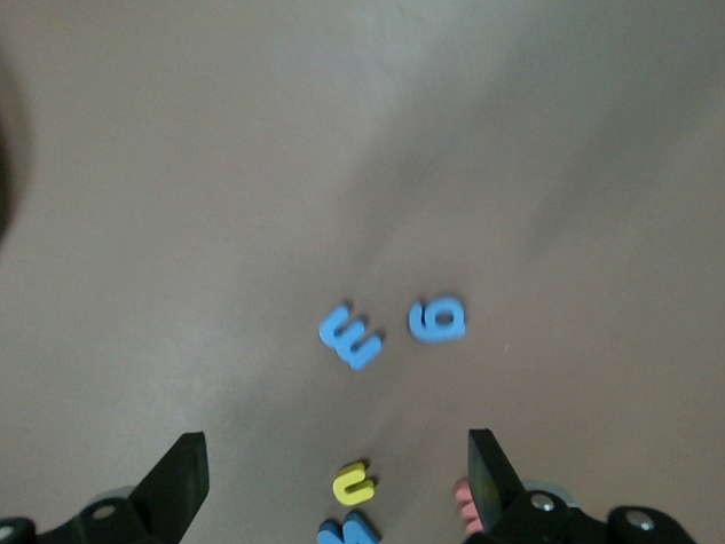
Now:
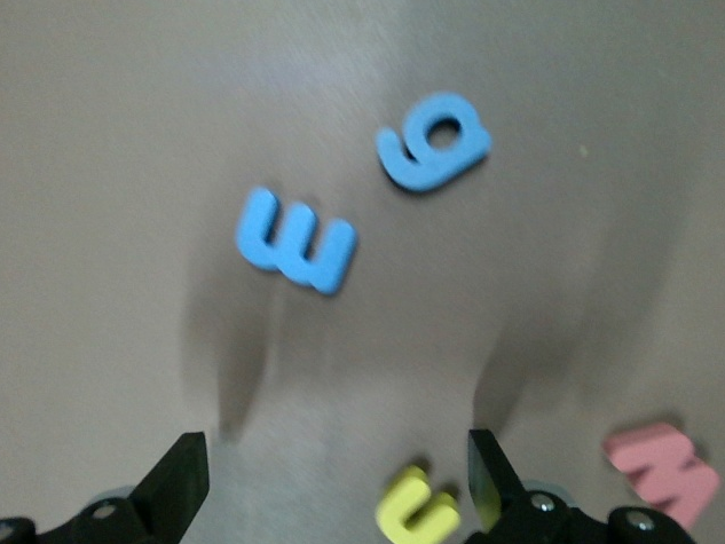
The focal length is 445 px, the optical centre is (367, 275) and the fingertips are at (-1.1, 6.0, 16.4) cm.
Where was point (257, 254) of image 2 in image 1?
[327, 338]
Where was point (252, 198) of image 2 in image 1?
[336, 311]
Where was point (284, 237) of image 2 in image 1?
[344, 336]
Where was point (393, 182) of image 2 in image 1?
[410, 332]
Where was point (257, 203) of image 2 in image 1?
[338, 314]
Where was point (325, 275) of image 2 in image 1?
[358, 361]
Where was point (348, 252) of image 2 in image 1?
[374, 355]
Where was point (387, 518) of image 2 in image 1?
[337, 485]
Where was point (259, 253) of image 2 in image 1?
[328, 338]
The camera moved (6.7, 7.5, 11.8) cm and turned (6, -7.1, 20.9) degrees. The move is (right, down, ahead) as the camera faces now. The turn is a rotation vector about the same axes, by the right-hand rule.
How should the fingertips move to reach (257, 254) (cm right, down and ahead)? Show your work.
Match in image 1: (327, 338)
Lens distortion: small
Corrected for the turn = (327, 338) rotated by (-6, 7.1, -20.9) degrees = (415, 386)
Disparity in x = 415 - 257 = 158 px
Pixels from centre = 415 - 367 = 48 px
Depth = (focal length · move right - pixels from centre · move ahead) / disparity = (445 · 6.7 - 48 · 11.8) / 158 = (2981.5 - 566.4) / 158 = 2415.1 / 158 = 15.3 cm
Right of the camera = (x - centre x) · depth / focal length = (257 - 367) · 15.3 / 445 = -3.8 cm
Down from the camera = (y - centre y) · depth / focal length = (254 - 275) · 15.3 / 445 = -0.7 cm
Offset = (right, down, depth) - fingertips = (-3.8, -0.7, 15.3) - (-1.1, 6.0, 16.4) = (-2.7, -6.7, -1.1) cm
Between the fingers? no
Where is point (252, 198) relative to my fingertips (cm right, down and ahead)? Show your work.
Match in image 1: (336, 311)
Lens distortion: small
Corrected for the turn = (336, 311) rotated by (-6, 7.1, -20.9) degrees = (414, 356)
Disparity in x = 414 - 252 = 162 px
Pixels from centre = 414 - 367 = 47 px
Depth = (focal length · move right - pixels from centre · move ahead) / disparity = (445 · 6.7 - 47 · 11.8) / 162 = (2981.5 - 554.6) / 162 = 2426.9 / 162 = 15.0 cm
Right of the camera = (x - centre x) · depth / focal length = (252 - 367) · 15.0 / 445 = -3.9 cm
Down from the camera = (y - centre y) · depth / focal length = (198 - 275) · 15.0 / 445 = -2.6 cm
Offset = (right, down, depth) - fingertips = (-3.9, -2.6, 15.0) - (-1.1, 6.0, 16.4) = (-2.8, -8.6, -1.4) cm
Between the fingers? no
